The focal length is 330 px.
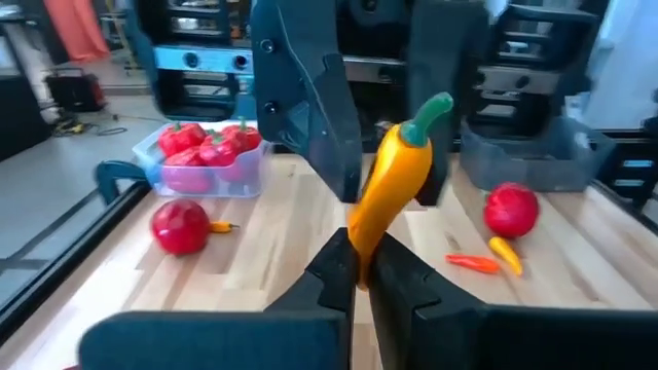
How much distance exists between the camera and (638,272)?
373 mm

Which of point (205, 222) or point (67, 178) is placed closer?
point (205, 222)

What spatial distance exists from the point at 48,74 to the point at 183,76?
14.837 ft

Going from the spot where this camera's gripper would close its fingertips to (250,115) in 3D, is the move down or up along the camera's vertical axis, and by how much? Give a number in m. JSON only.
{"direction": "up", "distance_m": 0.055}

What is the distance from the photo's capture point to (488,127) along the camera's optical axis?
0.566ft

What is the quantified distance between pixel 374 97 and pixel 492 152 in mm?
414

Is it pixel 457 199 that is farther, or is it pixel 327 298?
pixel 457 199

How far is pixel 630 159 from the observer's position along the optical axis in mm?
653

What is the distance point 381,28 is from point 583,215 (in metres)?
0.48

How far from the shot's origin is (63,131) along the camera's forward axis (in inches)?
125.19

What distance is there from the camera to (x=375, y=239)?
3.55 inches

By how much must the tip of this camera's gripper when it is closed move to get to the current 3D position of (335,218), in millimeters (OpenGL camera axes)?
(-4, -24, -365)

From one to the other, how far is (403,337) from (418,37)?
0.324ft

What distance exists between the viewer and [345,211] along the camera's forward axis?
19.25 inches

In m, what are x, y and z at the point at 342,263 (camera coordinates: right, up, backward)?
(0.003, -0.018, -0.078)

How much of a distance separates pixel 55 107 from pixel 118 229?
4.10 metres

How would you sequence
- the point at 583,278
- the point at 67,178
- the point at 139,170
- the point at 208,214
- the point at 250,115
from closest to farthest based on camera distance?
the point at 250,115
the point at 583,278
the point at 208,214
the point at 139,170
the point at 67,178

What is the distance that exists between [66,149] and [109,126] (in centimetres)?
53.4

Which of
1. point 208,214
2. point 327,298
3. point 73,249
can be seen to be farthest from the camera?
point 208,214

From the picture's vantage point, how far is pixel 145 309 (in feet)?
1.16

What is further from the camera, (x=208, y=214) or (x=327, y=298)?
(x=208, y=214)

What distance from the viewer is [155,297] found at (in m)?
0.35

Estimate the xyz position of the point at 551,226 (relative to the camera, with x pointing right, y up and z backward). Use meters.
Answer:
(0.300, -0.052, -0.449)

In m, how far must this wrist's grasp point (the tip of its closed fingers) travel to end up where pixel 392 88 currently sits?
0.08

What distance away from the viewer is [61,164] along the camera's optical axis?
2.60m

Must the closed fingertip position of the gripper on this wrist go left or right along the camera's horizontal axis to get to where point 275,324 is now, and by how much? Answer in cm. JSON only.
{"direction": "left", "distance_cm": 1.6}

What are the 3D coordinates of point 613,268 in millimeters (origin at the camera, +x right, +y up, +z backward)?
(324, -93, -378)
